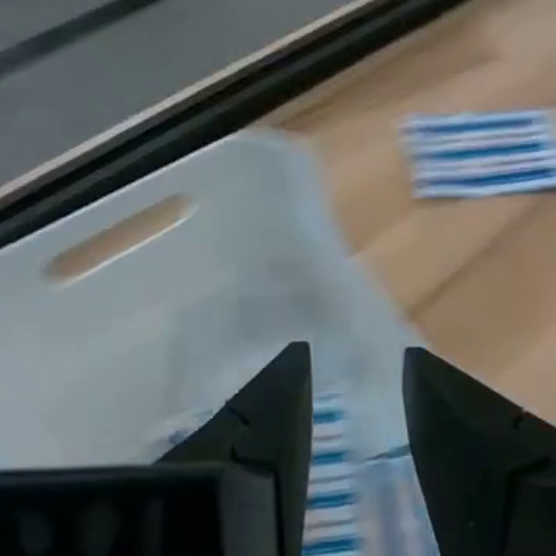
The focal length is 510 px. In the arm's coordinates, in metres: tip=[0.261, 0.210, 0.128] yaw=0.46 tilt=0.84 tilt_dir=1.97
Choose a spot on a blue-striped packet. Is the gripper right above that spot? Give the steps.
Blue-striped packet: at (329, 461)
Spot straight below the gripper: (323, 453)
Gap right in the image ≈ 0.003 m
Gap up in the image ≈ -0.004 m
Image right, in the arm's axes = (cos(yaw), sin(yaw)) = (cos(0.46), sin(0.46)) = (0.896, 0.444)
Image up, in the arm's axes = (-sin(yaw), cos(yaw)) = (-0.444, 0.896)
Move = gap right × image right + gap up × image up = 0.003 × (0.896, 0.444) + (-0.004) × (-0.444, 0.896) = (0.004, -0.002) m
New position = tip + move = (0.261, 0.210) + (0.004, -0.002) = (0.265, 0.208) m
Length of the move = √(0.004² + (-0.002)²) = 0.004 m
Lined up (within 0.02 m)? 0.004 < 0.02, so yes
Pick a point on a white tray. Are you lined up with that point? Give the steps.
White tray: at (110, 331)
Spot straight below the gripper: (323, 453)
Gap right in the image ≈ -0.093 m
Gap up in the image ≈ 0.047 m
Image right, in the arm's axes = (cos(yaw), sin(yaw)) = (cos(0.46), sin(0.46)) = (0.896, 0.444)
Image up, in the arm's axes = (-sin(yaw), cos(yaw)) = (-0.444, 0.896)
Move = gap right × image right + gap up × image up = -0.093 × (0.896, 0.444) + 0.047 × (-0.444, 0.896) = (-0.104, 0.001) m
New position = tip + move = (0.261, 0.210) + (-0.104, 0.001) = (0.157, 0.211) m
Length of the move = √((-0.104)² + 0.001²) = 0.104 m
Lined up (within 0.02 m)? 0.104 ≥ 0.02, so no
